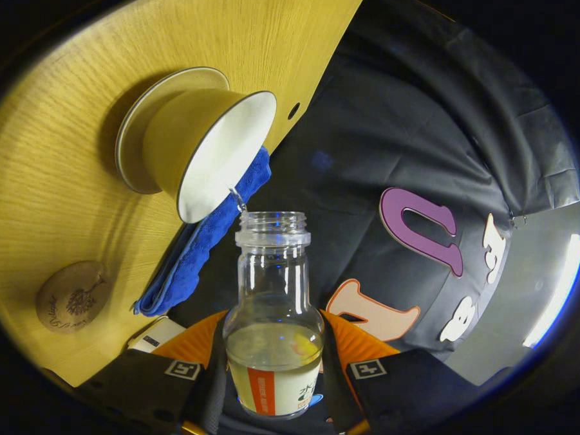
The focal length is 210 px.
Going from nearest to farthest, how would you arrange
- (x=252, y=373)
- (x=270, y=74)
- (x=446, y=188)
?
(x=252, y=373) → (x=270, y=74) → (x=446, y=188)

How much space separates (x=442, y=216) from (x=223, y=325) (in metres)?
0.73

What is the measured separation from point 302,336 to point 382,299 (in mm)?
508

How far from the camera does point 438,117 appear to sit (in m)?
0.58

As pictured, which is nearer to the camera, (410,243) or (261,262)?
(261,262)

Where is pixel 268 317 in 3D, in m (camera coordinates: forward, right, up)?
(0.099, -0.011, -0.061)

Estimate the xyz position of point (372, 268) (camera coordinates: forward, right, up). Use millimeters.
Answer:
(510, 223, -155)

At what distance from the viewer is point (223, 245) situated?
1.640ft

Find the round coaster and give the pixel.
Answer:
(72,296)

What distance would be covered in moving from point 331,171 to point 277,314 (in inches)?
20.78

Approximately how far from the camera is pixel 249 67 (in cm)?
19.2

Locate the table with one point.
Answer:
(58, 176)

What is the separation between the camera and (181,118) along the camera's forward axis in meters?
0.10

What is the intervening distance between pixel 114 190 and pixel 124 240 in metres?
0.09

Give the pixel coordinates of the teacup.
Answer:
[206,151]

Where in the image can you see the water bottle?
(274, 311)

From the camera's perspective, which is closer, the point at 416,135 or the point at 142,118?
the point at 142,118

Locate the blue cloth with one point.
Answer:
(206,240)

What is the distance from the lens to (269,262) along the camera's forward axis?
104 mm

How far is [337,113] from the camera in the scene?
613mm

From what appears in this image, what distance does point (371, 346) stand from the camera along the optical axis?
0.273 feet

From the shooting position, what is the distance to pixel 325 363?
0.262 feet
